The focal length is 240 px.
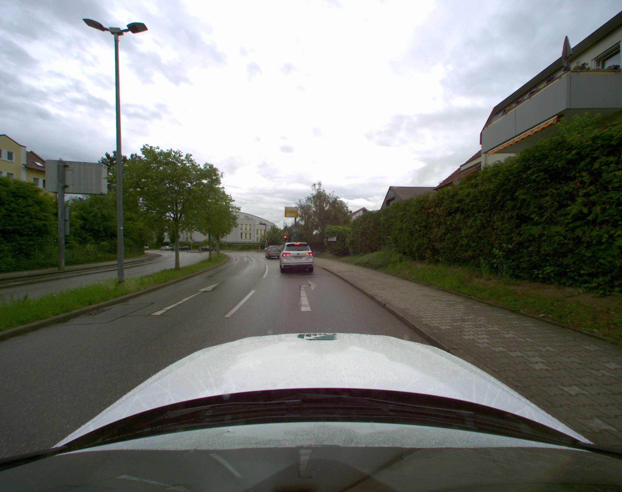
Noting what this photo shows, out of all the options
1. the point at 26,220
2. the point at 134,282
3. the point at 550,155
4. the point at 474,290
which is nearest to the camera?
the point at 550,155

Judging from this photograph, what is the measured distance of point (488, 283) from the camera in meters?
5.80

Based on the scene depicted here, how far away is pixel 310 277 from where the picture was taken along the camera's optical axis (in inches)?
446

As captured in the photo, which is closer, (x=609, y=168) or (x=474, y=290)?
(x=609, y=168)

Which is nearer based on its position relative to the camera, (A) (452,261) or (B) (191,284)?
(A) (452,261)

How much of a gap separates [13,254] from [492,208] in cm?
2382

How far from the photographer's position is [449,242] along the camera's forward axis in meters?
7.72

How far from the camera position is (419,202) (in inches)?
374

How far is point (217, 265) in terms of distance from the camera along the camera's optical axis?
1741 cm

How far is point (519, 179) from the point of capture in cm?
519

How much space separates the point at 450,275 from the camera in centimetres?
710

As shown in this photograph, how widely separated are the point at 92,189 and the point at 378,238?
759 inches

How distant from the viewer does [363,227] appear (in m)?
17.6

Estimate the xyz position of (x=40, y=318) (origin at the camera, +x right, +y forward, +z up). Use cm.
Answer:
(-550, 498, -146)

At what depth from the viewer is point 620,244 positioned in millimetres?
3501

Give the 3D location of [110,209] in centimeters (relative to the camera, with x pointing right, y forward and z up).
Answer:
(-2184, 2636, 391)

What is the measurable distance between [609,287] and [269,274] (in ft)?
36.1

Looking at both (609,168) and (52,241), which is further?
(52,241)

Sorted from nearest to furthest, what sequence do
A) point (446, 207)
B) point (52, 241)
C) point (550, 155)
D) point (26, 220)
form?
point (550, 155) → point (446, 207) → point (26, 220) → point (52, 241)

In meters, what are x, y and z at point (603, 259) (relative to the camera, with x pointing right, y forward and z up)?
(4.70, 3.80, -0.21)

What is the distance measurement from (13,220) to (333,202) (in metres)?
27.6

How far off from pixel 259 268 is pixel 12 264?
46.6ft

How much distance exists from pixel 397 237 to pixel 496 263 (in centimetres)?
632
